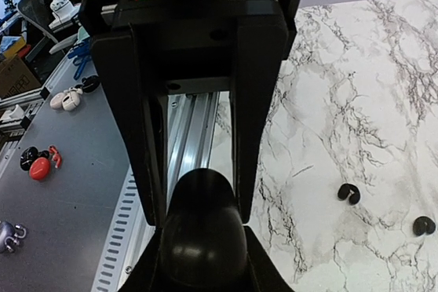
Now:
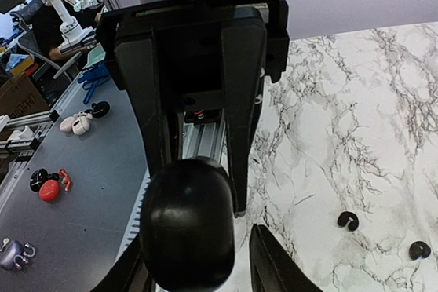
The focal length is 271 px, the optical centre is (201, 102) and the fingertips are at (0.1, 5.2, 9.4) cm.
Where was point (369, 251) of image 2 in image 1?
[371, 226]
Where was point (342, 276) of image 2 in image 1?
[344, 253]
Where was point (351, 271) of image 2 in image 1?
[353, 248]
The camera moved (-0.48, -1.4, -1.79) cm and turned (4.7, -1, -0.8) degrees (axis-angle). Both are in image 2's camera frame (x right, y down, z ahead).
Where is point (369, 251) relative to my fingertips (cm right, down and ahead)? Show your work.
Same point in image 1: (371, 226)
Lens distortion: too large to triangulate
Depth by eye ~ 22.7 cm
Right of the camera ~ 18.5 cm
Down from the camera ~ 16.3 cm
Offset = (right, down, depth) - fingertips = (18.5, 16.3, 22.7) - (0.1, 5.2, 9.4) = (18.4, 11.1, 13.3) cm
Would closing now pinch that exact spot? no
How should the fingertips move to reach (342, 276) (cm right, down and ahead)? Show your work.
Same point in image 1: (344, 253)
Lens distortion: too large to triangulate
Depth by eye ~ 21.9 cm
Right of the camera ~ 15.0 cm
Down from the camera ~ 18.4 cm
Offset = (right, down, depth) - fingertips = (15.0, 18.4, 21.9) - (0.1, 5.2, 9.4) = (14.9, 13.2, 12.5) cm
Would closing now pinch that exact spot? no
